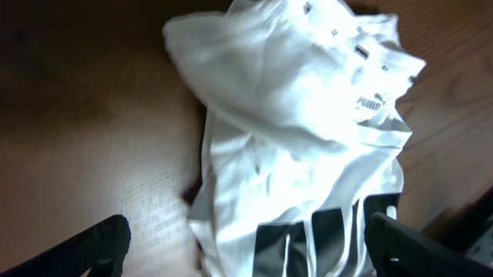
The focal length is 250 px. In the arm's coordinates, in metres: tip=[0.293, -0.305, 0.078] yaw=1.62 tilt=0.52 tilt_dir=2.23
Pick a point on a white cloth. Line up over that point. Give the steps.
White cloth: pixel (296, 69)
Going straight down, the gripper lands at: (194, 167)
Gap right in the picture ≈ 0.052 m
Gap up in the picture ≈ 0.066 m
Picture right, in the arm's axes = (cos(yaw), sin(yaw)) = (cos(1.62), sin(1.62)) = (-0.049, 0.999)
Picture up, in the arm's axes = (-sin(yaw), cos(yaw)) = (-0.999, -0.049)
Move = gap right · picture right + gap up · picture up = 0.052 · (-0.049, 0.999) + 0.066 · (-0.999, -0.049) = (-0.068, 0.049) m
New position = tip + move = (0.293, -0.305) + (-0.068, 0.049) = (0.225, -0.256) m
Distance to move = √((-0.068)² + 0.049²) = 0.084 m
Lined up before moving (within 0.02 m)? 0.084 ≥ 0.02, so no
